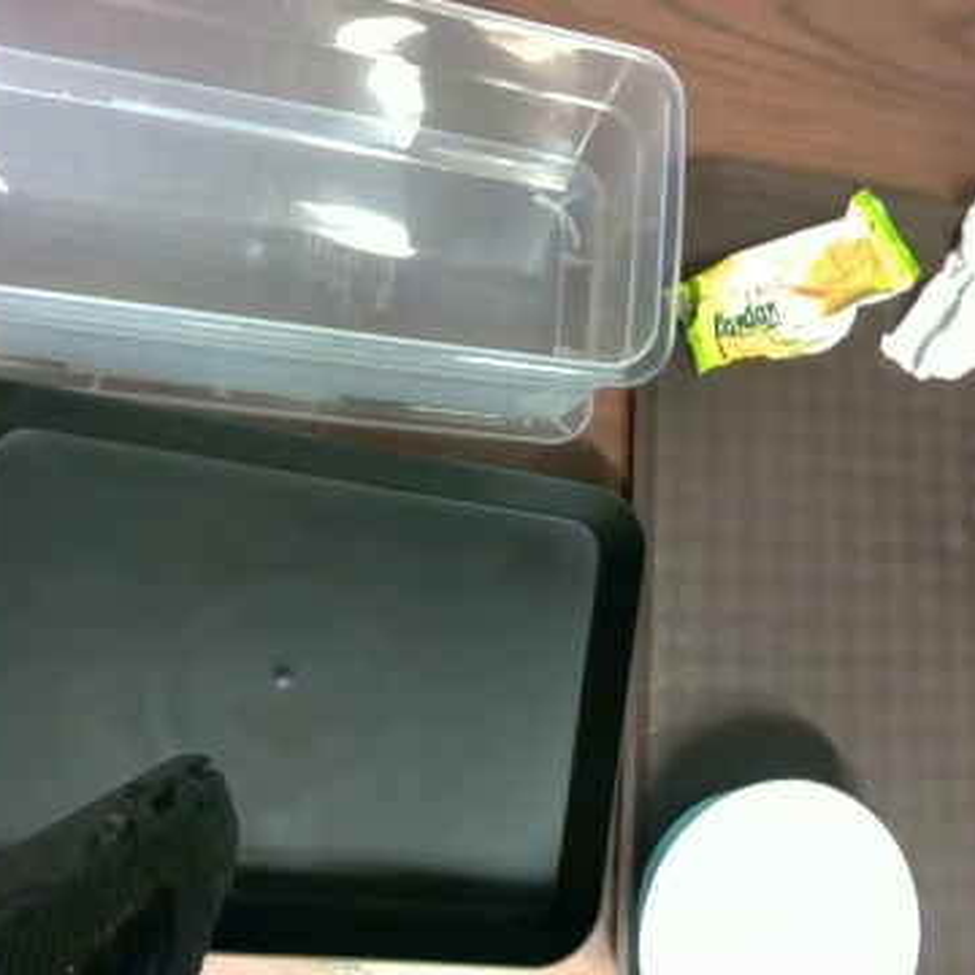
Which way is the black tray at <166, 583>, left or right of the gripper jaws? left
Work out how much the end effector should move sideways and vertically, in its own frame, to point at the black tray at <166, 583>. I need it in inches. left 7.1 inches; down 4.5 inches
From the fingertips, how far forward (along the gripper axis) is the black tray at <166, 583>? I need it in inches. approximately 8.8 inches
